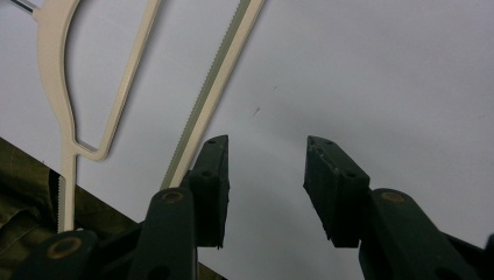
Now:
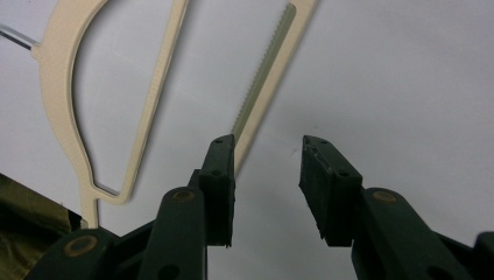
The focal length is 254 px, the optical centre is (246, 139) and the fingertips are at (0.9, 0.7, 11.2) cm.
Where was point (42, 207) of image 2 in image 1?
[24, 171]
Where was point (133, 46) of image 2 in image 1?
[122, 13]
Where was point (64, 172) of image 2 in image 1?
[49, 127]
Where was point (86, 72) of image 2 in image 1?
[79, 34]
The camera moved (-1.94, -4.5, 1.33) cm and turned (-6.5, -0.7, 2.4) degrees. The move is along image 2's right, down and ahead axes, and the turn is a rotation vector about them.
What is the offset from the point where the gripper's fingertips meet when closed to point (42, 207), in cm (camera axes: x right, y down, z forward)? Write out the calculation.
Same point in image 1: (24, 171)
Lens distortion: small
Without the rotation = (24, 171) rotated by (6.5, 0.7, -2.4) degrees = (32, 151)
Disparity in y = 151 - 207 = -56 px
Pixels from centre = 151 - 139 = 12 px
Depth = (focal length * move down - pixels from centre * move ahead) / disparity = (254 * (-4.5) - 12 * 1.33) / (-56) = (-1143 - 15.96) / (-56) = -1158.96 / (-56) = 20.7 cm
Right of the camera ≈ -16.8 cm
Down from the camera ≈ 5.6 cm
From the fingertips = (right, down, depth) - fingertips = (-16.8, 5.6, 20.7) - (0.9, 0.7, 11.2) = (-17.7, 4.9, 9.5) cm
Between the fingers? no
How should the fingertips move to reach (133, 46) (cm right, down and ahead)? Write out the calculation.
Same point in image 1: (122, 13)
Lens distortion: small
Without the rotation = (122, 13) rotated by (6.5, 0.7, -2.4) degrees = (112, -19)
Disparity in y = -19 - 46 = -65 px
Pixels from centre = -19 - 139 = -158 px
Depth = (focal length * move down - pixels from centre * move ahead) / disparity = (254 * (-4.5) - (-158) * 1.33) / (-65) = (-1143 - (-210.14)) / (-65) = -932.86 / (-65) = 14.4 cm
Right of the camera = (x - centre x) * depth / focal length = (133 - 246) * 14.4 / 254 = -6.4 cm
Down from the camera = (y - centre y) * depth / focal length = (46 - 139) * 14.4 / 254 = -5.3 cm
From the fingertips = (right, down, depth) - fingertips = (-6.4, -5.3, 14.4) - (0.9, 0.7, 11.2) = (-7.3, -6.0, 3.2) cm
Between the fingers? no
